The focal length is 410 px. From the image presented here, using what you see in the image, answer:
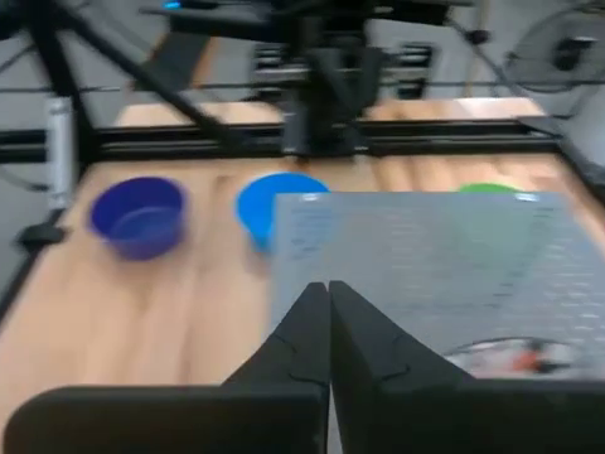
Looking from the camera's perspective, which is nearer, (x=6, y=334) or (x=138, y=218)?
(x=6, y=334)

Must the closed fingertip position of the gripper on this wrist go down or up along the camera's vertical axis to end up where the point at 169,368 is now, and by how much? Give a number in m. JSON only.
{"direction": "down", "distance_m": 0.115}

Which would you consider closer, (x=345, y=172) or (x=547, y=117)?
(x=345, y=172)

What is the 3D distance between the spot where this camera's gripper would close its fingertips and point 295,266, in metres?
0.165

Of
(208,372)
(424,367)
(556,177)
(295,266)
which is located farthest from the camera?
(556,177)

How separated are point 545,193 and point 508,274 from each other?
0.323 ft

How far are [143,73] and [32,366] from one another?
0.377 meters

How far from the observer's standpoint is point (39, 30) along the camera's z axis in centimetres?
48.9

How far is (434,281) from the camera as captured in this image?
26.8cm

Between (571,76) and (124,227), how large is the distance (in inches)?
104.58

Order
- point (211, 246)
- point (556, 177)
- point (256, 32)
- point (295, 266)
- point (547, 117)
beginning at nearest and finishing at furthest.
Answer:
point (295, 266) → point (211, 246) → point (556, 177) → point (547, 117) → point (256, 32)

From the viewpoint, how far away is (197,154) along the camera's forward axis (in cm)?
62.5

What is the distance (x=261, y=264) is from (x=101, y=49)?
346 mm

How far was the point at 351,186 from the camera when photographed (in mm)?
582

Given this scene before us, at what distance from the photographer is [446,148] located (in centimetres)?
64.2

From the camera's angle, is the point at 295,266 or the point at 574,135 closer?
the point at 295,266

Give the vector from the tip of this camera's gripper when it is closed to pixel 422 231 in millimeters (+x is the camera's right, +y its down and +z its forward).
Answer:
(81, -16, 191)

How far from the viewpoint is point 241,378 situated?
2.29 inches

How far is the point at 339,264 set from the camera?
0.277 meters

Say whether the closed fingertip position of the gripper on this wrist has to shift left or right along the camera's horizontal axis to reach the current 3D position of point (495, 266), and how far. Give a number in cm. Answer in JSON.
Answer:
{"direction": "right", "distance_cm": 12.3}

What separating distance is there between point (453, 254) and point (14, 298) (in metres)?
0.453

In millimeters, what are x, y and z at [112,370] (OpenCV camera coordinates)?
(-181, 136, 379)

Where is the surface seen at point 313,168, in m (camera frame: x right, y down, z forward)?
(0.015, -0.087, 0.611)

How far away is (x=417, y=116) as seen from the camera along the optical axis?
0.714 m

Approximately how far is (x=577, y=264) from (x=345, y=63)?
26.1 cm

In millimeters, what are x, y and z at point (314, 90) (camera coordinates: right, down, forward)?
(11, -135, 406)

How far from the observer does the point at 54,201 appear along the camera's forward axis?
54.4 centimetres
